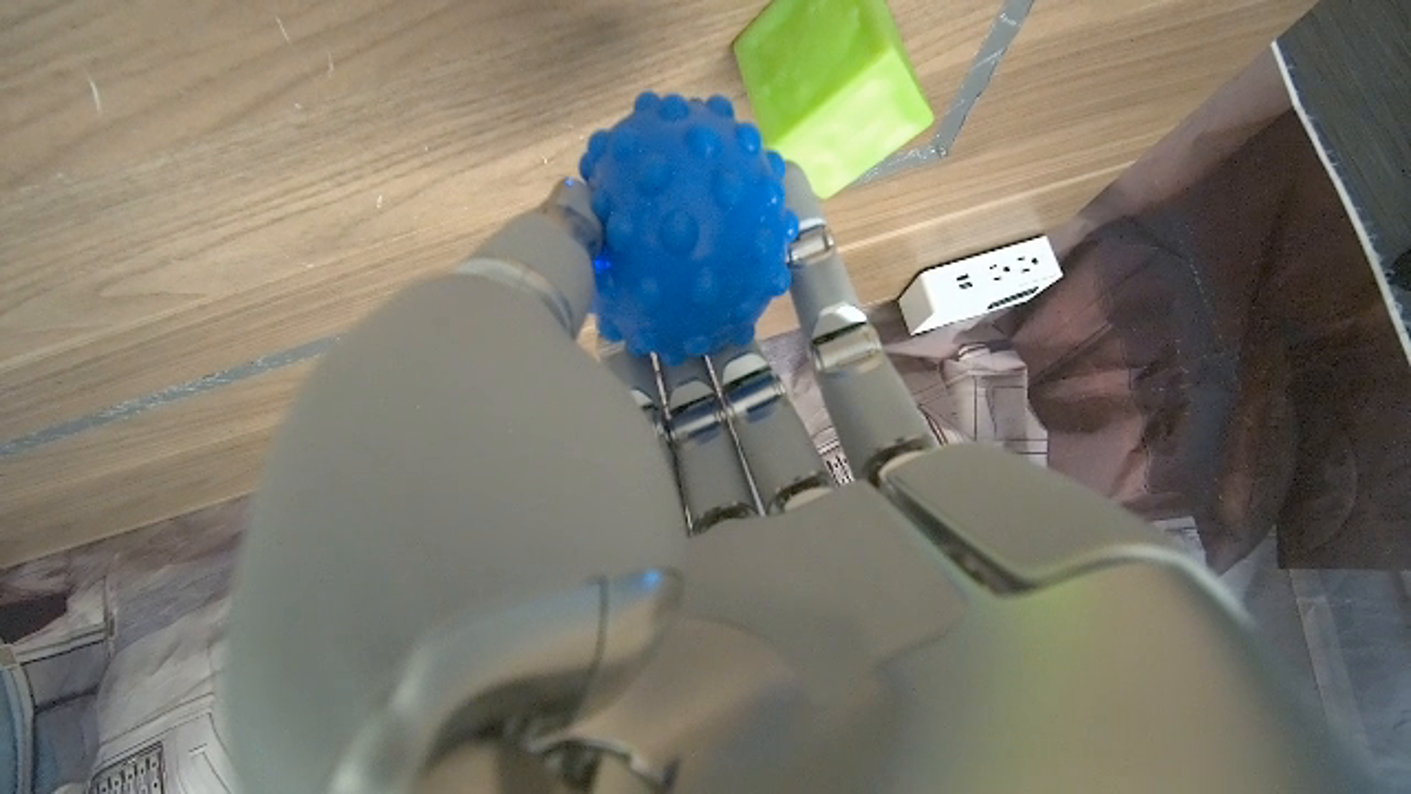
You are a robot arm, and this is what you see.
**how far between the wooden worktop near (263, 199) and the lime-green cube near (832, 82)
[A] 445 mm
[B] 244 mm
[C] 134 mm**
[B] 244 mm

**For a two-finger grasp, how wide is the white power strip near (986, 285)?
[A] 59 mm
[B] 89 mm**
[A] 59 mm

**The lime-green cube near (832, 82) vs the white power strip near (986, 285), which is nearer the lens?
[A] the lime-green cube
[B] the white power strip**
[A] the lime-green cube

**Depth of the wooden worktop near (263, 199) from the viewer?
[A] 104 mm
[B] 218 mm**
[B] 218 mm

